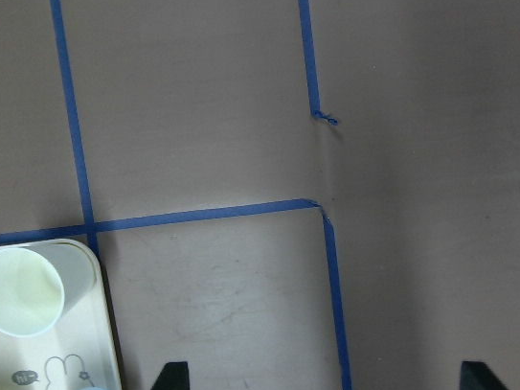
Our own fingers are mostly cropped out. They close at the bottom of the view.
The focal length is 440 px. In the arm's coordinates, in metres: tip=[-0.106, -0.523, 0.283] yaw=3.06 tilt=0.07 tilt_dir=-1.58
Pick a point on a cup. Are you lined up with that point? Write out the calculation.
Cup: at (35, 282)
Where the gripper would land: (310, 257)
Offset right in the picture ≈ -0.283 m
Offset up in the picture ≈ -0.022 m
Picture right, in the arm's axes = (cos(yaw), sin(yaw)) = (cos(3.06), sin(3.06)) = (-0.997, 0.082)
Picture up, in the arm's axes = (-sin(yaw), cos(yaw)) = (-0.082, -0.997)
Move = offset right * picture right + offset up * picture up = -0.283 * (-0.997, 0.082) + (-0.022) * (-0.082, -0.997) = (0.284, -0.001) m
New position = tip + move = (-0.106, -0.523) + (0.284, -0.001) = (0.178, -0.524) m
Distance to move = sqrt(0.284^2 + (-0.001)^2) = 0.284 m
Lined up (within 0.02 m)? 0.284 >= 0.02, so no
